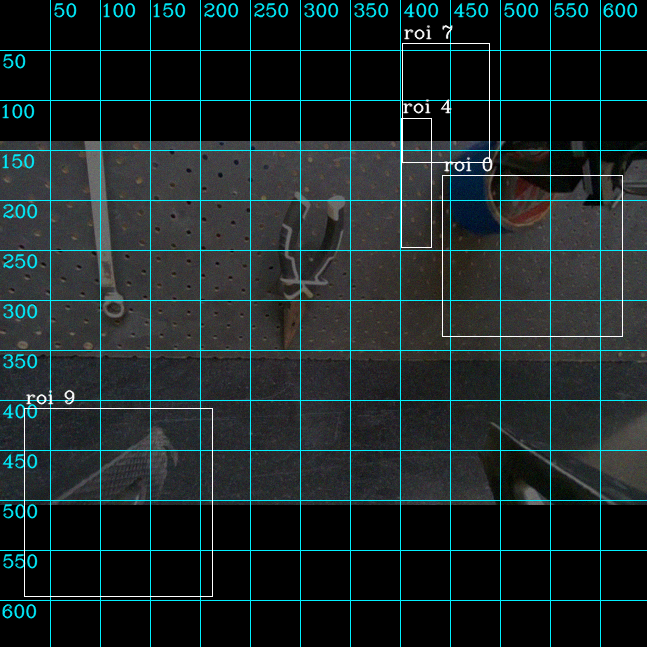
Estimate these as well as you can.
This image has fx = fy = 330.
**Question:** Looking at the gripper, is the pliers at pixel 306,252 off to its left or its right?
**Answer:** left

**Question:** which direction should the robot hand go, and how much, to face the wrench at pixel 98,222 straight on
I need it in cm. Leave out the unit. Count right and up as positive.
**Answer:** (-19.6, 2.9)

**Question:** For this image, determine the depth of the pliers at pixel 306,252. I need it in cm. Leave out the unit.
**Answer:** 33.0

